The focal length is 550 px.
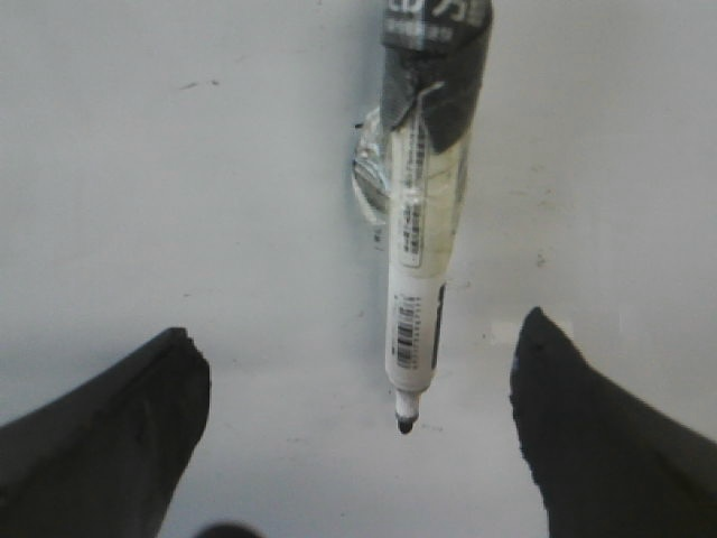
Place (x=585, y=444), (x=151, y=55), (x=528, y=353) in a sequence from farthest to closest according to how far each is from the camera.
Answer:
1. (x=151, y=55)
2. (x=528, y=353)
3. (x=585, y=444)

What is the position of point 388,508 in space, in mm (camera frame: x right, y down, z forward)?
(11, 99, 210)

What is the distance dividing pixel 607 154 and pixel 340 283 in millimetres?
81

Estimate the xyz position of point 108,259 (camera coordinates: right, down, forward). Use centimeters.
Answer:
(-7.0, 0.4, 15.5)

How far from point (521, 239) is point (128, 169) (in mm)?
108

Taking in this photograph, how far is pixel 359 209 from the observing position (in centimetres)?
15.0

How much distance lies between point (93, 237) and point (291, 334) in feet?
0.204

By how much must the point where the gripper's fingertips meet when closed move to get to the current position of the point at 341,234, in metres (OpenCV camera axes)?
(-0.005, -0.036, 0.038)

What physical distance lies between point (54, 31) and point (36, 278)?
68 mm

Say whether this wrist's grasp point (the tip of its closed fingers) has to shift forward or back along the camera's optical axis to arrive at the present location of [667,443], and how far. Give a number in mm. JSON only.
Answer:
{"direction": "back", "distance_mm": 43}

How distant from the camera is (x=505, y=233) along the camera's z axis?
156 mm

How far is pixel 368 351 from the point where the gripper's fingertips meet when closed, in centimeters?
5.8

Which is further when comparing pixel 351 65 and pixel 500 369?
pixel 500 369

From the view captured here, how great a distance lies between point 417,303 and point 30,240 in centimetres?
10.5

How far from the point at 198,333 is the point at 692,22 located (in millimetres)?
155

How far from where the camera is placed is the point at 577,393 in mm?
89

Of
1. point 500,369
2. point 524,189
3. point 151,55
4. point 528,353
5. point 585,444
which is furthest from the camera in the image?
point 500,369

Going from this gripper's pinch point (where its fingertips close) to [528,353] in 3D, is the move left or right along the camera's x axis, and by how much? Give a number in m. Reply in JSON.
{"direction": "right", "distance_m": 0.034}

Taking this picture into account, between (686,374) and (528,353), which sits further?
(686,374)

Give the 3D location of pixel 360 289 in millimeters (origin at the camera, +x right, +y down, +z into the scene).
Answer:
(0, 13, 163)

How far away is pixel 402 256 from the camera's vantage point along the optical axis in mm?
129

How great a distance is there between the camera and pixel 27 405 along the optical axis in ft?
0.582

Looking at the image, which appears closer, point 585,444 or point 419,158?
point 585,444

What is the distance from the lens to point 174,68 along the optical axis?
0.132 m

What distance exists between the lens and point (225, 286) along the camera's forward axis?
16.1 cm

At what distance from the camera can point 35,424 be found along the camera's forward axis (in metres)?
0.075

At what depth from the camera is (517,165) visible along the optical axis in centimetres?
14.7
